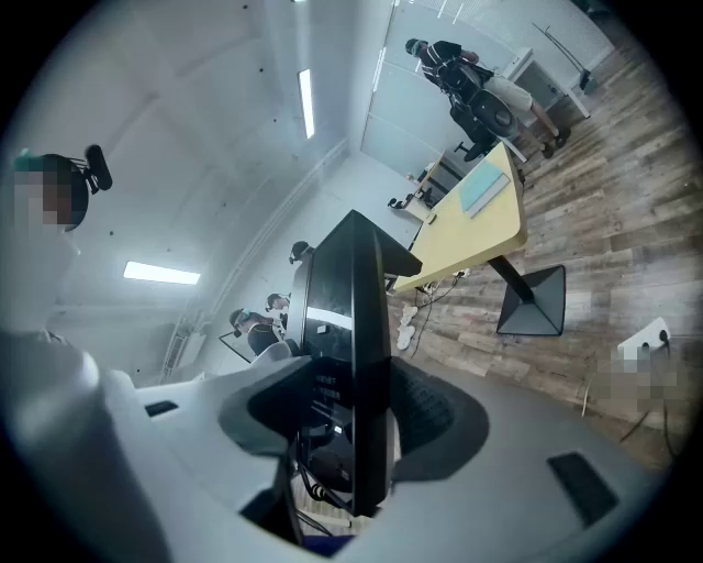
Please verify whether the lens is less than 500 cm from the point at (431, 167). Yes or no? yes
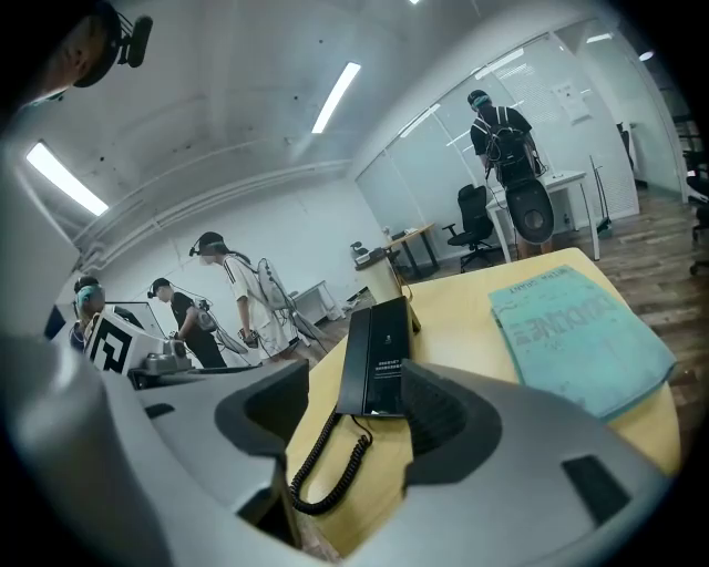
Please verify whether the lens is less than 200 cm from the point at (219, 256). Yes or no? yes
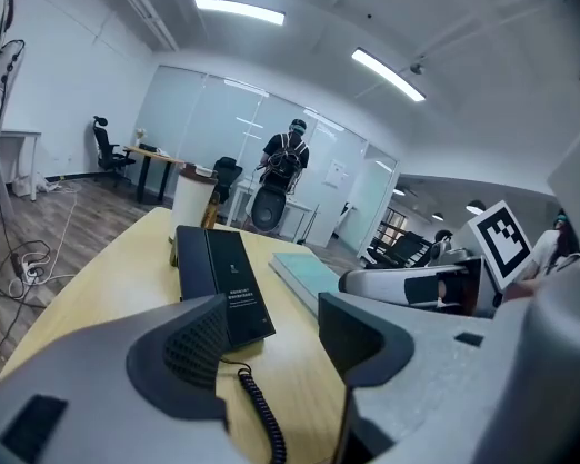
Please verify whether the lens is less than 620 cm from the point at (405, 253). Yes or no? yes
